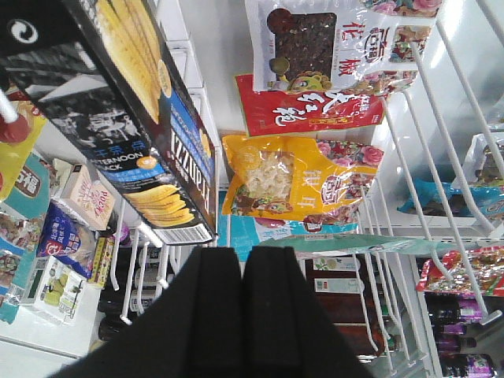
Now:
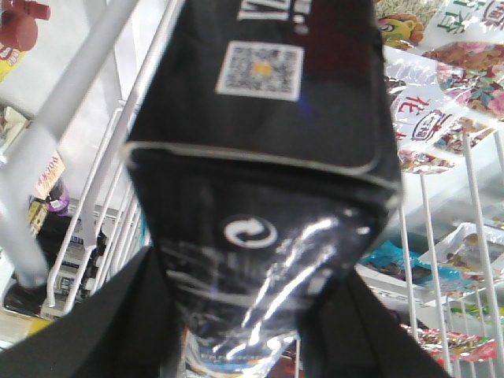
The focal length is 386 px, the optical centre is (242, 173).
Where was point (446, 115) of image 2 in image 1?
[384, 30]
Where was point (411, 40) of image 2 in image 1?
out of view
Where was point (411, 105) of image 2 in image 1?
[350, 32]
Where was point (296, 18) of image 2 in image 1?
out of view
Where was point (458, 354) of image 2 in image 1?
out of view
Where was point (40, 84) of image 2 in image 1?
hidden
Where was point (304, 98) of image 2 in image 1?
out of view
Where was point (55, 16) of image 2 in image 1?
hidden
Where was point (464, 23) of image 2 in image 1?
out of view
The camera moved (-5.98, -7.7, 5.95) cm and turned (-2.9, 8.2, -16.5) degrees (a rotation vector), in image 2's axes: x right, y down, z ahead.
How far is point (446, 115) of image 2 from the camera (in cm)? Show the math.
In image 1: (384, 30)
Lens distortion: small
Without the rotation = (384, 30) rotated by (2.9, -8.2, 16.5) degrees = (362, 53)
Parallax in x = 362 - 446 = -84 px
Pixels from centre = 362 - 242 = 120 px
Depth = (focal length * move right - pixels from centre * move ahead) / parallax = (386 * (-5.98) - 120 * 5.95) / (-84) = (-2308.28 - 714) / (-84) = -3022.28 / (-84) = 36.0 cm
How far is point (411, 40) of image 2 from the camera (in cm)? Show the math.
In image 1: out of view, so can't triangulate
Estimated depth ~ 34.0 cm
